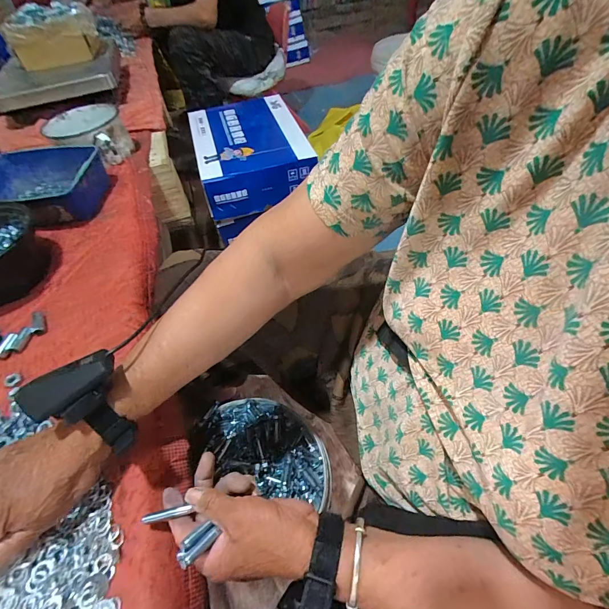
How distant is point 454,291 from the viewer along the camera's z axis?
26.0cm

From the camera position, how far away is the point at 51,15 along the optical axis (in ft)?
2.683

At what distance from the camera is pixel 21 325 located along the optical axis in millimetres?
445

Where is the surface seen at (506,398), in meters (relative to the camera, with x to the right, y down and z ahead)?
(0.138, 0.065, 0.231)

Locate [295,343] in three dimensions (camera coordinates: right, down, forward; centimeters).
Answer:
(-1.4, 5.8, 50.2)

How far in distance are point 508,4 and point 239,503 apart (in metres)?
0.374

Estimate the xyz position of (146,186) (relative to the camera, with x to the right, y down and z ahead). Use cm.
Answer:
(-29.8, -22.2, 63.2)

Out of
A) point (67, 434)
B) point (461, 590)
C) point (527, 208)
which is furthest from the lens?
point (67, 434)

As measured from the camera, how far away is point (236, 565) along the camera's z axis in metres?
0.266

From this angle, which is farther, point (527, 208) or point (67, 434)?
point (67, 434)

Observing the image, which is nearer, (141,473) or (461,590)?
(461,590)

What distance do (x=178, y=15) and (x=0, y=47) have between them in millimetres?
553

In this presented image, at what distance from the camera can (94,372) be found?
28.4 cm

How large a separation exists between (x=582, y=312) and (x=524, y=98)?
11.9 cm

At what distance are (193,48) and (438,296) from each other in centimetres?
144.8

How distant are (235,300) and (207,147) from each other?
68.7 centimetres

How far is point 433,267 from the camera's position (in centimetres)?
26.9

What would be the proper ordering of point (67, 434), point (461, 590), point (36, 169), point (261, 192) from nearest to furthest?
1. point (461, 590)
2. point (67, 434)
3. point (36, 169)
4. point (261, 192)

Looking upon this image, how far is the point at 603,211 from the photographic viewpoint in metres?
0.173

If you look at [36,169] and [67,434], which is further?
[36,169]

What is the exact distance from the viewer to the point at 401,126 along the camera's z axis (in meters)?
0.223

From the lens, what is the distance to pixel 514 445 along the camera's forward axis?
8.80 inches

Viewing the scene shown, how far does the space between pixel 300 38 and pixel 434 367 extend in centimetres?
264.4
